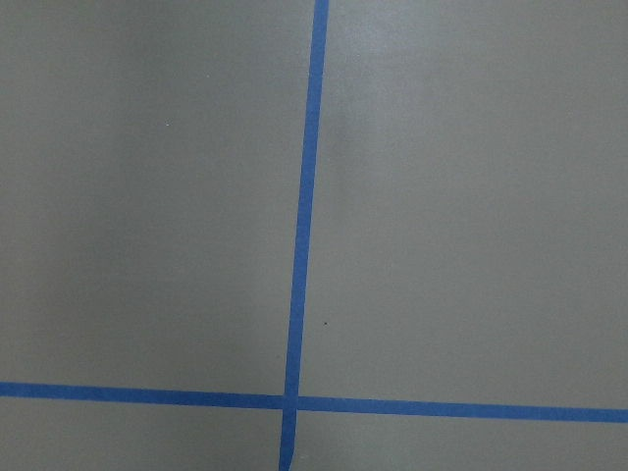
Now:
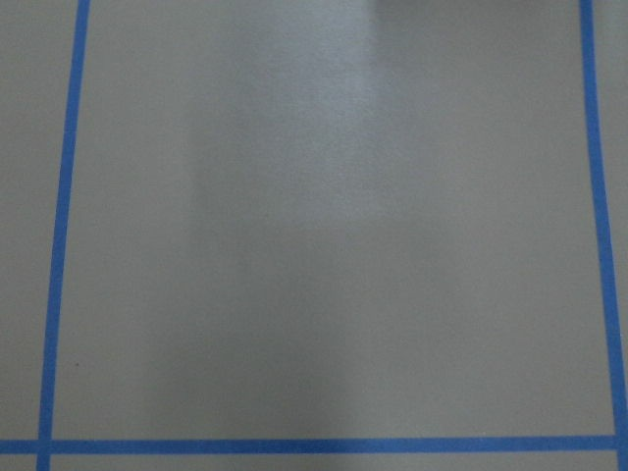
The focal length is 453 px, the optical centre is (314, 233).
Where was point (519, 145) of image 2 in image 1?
out of view
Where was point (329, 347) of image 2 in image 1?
[578, 330]
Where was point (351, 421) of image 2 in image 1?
[592, 401]
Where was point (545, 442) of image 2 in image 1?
out of view
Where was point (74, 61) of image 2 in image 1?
out of view
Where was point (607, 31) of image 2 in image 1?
out of view
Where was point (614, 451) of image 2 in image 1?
out of view
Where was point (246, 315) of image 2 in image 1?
[500, 292]
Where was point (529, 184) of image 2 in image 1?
out of view
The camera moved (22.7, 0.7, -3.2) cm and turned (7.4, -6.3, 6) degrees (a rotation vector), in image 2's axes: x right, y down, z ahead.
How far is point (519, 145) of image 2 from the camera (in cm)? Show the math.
Same point in image 1: out of view, so can't triangulate
Depth by eye ≈ 34.4 cm
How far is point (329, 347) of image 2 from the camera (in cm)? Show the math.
Same point in image 1: (578, 330)
Lens distortion: small
With the camera's turn undone = (578, 330) rotated by (-7.4, 6.3, -6) degrees = (674, 369)
Parallax in x = 674 - 329 = 345 px
Pixels from centre = 674 - 314 = 360 px
Depth = (focal length · move right - pixels from centre · move ahead) / parallax = (453 · 22.7 - 360 · (-3.2)) / 345 = (10283.1 - (-1152)) / 345 = 11435.1 / 345 = 33.1 cm
